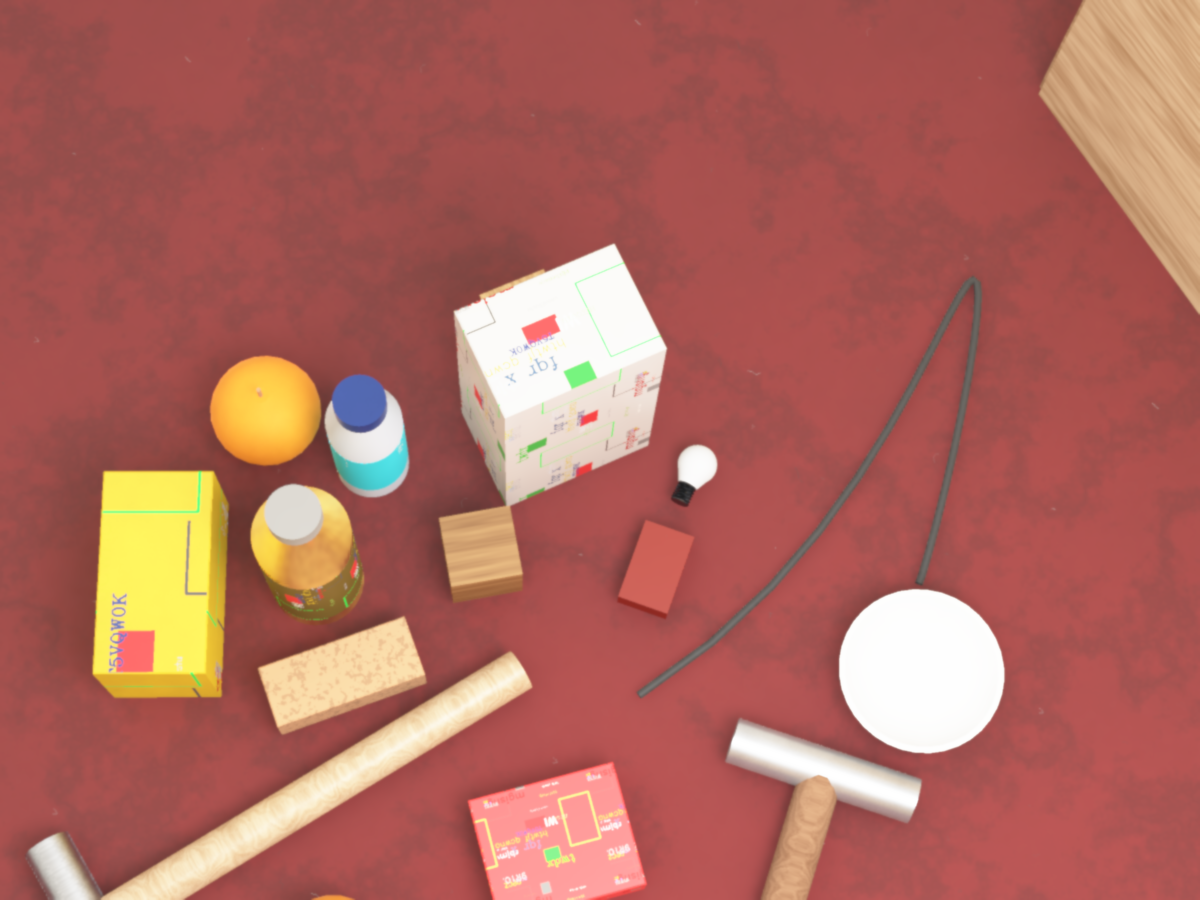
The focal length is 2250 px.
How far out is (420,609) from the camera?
1.335 meters

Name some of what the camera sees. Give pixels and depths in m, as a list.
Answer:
- block (655, 569): 1.331 m
- box (559, 839): 1.272 m

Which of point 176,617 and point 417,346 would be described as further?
point 417,346

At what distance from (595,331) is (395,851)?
1.080 ft

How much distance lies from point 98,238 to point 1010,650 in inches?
24.06

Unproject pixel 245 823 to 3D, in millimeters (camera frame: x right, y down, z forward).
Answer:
(-200, 211, 1271)

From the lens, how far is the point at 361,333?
1.384 m

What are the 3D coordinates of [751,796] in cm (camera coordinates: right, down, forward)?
(8.8, 20.1, 131.0)

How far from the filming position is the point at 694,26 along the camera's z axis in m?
1.452

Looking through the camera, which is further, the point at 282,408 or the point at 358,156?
the point at 358,156

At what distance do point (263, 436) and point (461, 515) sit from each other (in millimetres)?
124

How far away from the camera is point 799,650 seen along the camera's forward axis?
133.6cm

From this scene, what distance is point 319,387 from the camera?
4.503 ft

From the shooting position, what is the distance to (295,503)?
1.191 m

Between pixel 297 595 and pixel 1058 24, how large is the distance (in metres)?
0.622

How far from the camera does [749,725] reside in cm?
129.9

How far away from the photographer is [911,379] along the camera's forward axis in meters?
1.384

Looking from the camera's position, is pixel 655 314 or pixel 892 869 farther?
pixel 655 314
